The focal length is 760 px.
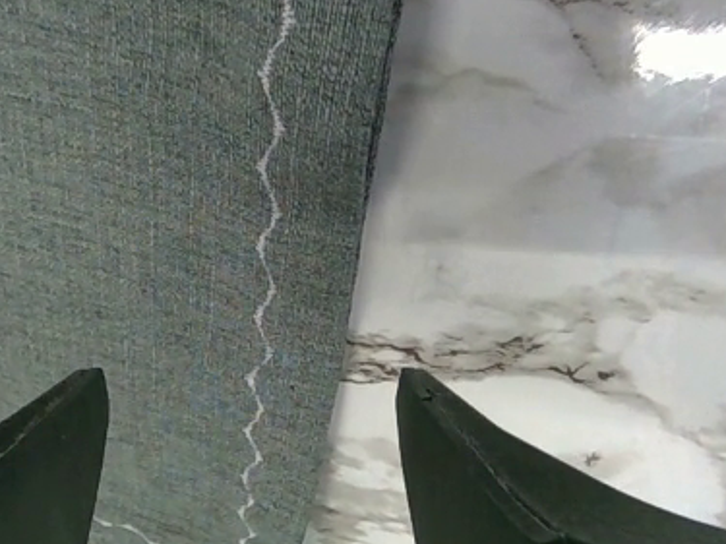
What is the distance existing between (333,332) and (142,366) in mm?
65

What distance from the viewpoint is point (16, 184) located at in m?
0.194

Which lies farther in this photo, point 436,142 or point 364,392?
point 364,392

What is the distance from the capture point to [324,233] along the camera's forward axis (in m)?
0.182

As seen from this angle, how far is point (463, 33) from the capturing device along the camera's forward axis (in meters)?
0.150

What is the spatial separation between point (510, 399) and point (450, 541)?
101 millimetres

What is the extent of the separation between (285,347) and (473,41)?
9.6 cm

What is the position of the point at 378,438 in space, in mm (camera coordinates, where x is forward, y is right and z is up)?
(221, 4, -48)

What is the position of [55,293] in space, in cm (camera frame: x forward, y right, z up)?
(21.4, -9.0, -0.6)

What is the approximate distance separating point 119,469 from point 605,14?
20.7 centimetres

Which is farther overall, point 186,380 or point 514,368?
point 186,380

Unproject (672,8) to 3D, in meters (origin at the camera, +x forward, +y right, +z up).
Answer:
(0.140, 0.054, 0.046)

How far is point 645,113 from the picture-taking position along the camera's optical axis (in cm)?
15.2

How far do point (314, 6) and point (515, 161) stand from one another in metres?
0.052

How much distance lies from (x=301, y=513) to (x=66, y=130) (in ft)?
0.468

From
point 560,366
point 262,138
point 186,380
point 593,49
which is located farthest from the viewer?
point 186,380

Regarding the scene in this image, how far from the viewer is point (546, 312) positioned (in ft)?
0.602

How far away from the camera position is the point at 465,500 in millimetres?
95

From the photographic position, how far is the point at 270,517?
0.830 ft

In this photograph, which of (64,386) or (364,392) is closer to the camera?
(64,386)

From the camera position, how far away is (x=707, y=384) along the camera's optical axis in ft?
0.610

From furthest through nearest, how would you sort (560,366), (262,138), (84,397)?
(560,366) > (262,138) > (84,397)

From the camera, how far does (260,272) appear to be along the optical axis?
194 mm
